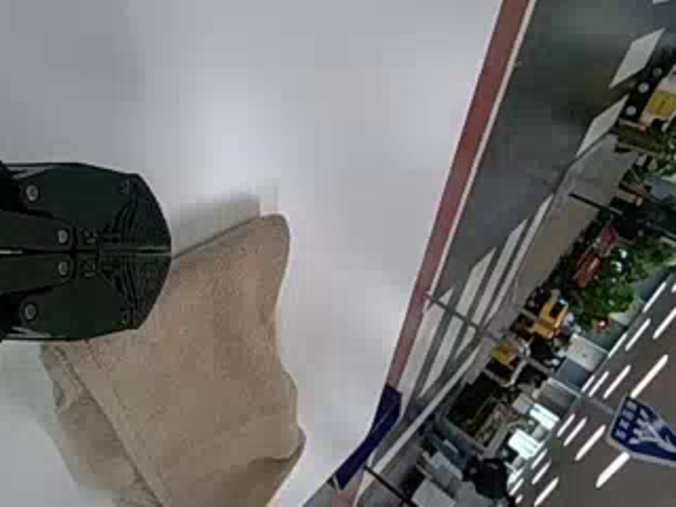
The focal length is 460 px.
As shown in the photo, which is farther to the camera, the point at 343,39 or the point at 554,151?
the point at 554,151

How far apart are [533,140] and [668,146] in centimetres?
465.2

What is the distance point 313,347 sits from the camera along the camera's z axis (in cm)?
52.2

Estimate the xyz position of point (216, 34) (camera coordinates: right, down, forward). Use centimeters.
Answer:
(-6.3, -11.3, 23.3)

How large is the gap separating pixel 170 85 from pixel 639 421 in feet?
11.889

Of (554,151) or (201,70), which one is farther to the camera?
(554,151)

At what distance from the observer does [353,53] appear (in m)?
0.325

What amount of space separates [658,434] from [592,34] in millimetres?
3044

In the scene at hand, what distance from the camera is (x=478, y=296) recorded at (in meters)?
5.334

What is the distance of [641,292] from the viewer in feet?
31.014

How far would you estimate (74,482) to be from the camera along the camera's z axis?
0.316 metres

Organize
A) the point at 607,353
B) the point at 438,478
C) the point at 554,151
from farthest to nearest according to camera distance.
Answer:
the point at 607,353 → the point at 438,478 → the point at 554,151

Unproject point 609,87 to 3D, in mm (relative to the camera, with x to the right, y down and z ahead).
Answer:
(3123, -1913, 5315)

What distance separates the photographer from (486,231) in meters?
4.189

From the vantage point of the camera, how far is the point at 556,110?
159.46 inches

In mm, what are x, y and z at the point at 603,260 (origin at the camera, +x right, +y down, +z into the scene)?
(5442, 151, 9522)

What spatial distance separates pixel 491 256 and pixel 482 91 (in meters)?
2.450

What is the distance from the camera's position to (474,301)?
520.6 centimetres

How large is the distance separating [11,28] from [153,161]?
8.6 centimetres

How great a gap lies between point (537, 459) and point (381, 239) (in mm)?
9695

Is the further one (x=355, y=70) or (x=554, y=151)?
(x=554, y=151)

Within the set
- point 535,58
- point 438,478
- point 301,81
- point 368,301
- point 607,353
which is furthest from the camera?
point 607,353

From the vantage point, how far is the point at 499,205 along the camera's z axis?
4101 mm
